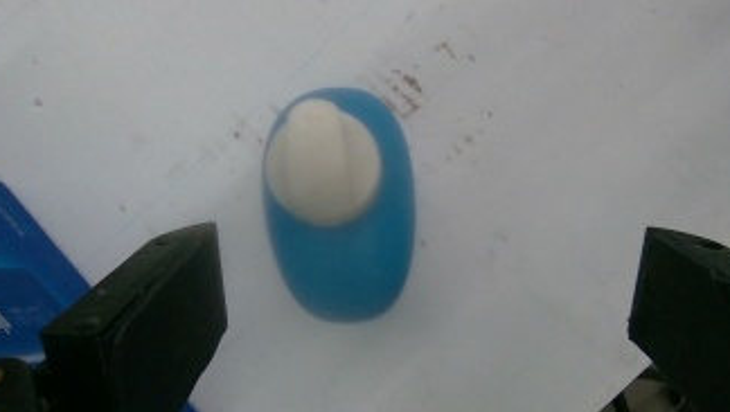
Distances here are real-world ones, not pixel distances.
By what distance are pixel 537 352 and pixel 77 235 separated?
31.9cm

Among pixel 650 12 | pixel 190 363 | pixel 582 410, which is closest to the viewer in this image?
pixel 190 363

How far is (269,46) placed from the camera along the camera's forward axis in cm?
34.5

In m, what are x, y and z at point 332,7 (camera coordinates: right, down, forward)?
(-0.023, -0.139, 0.345)

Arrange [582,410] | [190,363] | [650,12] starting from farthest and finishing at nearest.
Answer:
1. [650,12]
2. [582,410]
3. [190,363]

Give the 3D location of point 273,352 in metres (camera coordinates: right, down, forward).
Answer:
(-0.060, 0.096, 0.321)

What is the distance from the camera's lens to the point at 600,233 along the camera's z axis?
31.3 centimetres

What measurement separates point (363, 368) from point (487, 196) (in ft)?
0.453

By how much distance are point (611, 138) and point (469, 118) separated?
94mm

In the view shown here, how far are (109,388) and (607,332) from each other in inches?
12.31

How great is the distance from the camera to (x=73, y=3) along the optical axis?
36.2cm

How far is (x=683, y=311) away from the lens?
0.081 m

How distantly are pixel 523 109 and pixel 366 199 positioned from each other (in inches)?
8.84

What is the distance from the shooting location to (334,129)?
131 millimetres

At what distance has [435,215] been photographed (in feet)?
1.058

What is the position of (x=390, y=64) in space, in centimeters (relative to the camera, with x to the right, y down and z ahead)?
(1.8, -9.7, 33.7)

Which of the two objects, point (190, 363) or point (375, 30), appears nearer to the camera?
point (190, 363)

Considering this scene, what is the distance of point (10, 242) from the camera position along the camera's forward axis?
29.9 centimetres

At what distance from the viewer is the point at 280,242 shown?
0.533 feet

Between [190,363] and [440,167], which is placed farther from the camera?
[440,167]

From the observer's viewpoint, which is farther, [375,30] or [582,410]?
[375,30]

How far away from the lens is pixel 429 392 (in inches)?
12.22

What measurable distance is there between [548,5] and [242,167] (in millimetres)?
237
